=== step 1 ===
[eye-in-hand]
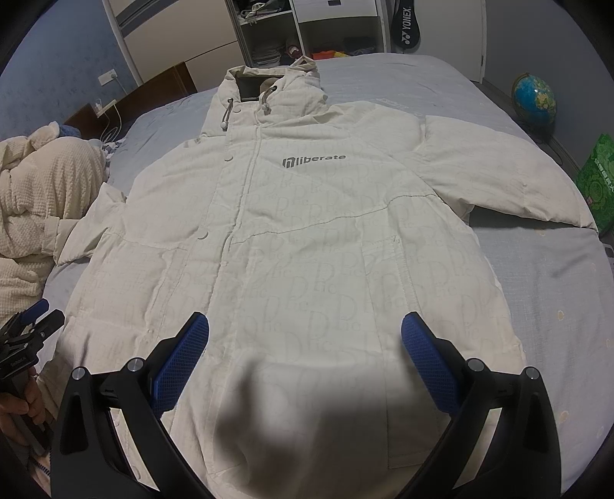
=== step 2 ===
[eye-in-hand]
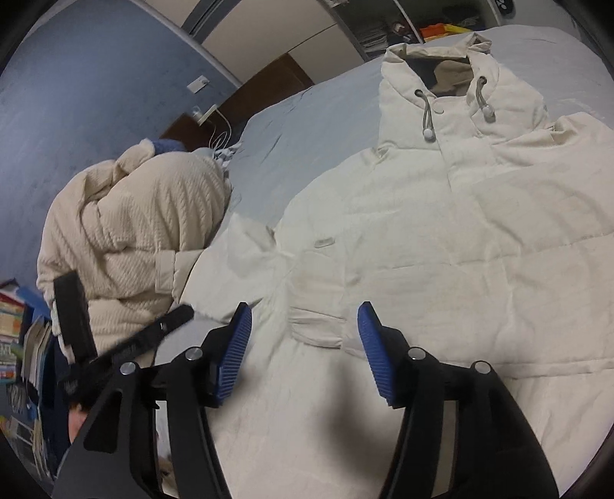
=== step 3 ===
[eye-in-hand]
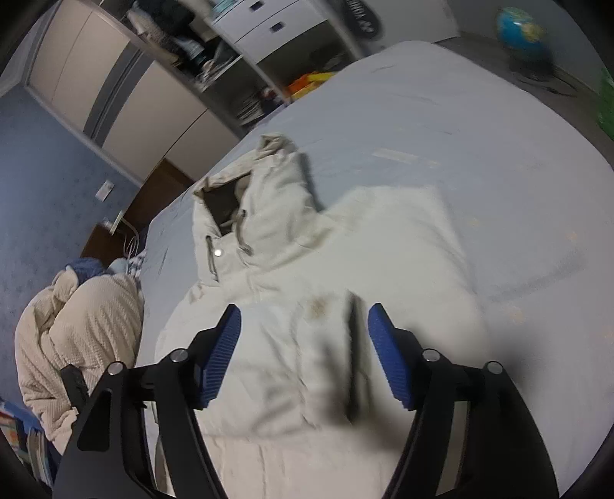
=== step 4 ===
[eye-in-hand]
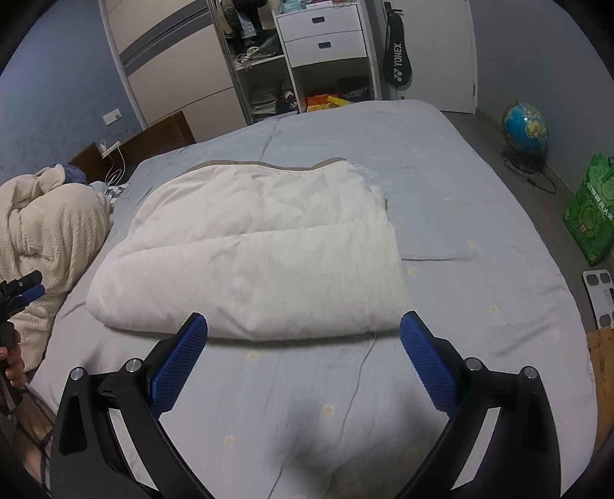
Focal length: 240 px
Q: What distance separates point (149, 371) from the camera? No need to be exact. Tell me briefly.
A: Its depth is about 6 cm.
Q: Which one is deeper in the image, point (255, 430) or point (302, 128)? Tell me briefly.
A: Point (302, 128) sits farther back.
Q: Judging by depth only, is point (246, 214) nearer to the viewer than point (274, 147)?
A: yes
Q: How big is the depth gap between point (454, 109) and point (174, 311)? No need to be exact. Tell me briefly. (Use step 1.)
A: By about 17 cm.
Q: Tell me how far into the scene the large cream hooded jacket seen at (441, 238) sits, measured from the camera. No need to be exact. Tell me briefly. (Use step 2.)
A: The depth is 21 cm.
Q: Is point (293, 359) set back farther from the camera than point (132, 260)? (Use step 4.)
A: no
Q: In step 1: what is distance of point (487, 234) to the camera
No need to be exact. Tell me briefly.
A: Depth: 21 cm.
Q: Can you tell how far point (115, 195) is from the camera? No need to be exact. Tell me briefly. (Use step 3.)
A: Its depth is about 134 cm.
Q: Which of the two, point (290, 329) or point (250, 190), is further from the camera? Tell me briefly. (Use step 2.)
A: Point (250, 190), it's more distant.
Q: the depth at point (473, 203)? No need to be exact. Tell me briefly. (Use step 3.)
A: The depth is 22 cm.
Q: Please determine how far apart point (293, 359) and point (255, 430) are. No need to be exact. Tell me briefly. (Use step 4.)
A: Straight line: 10 cm.
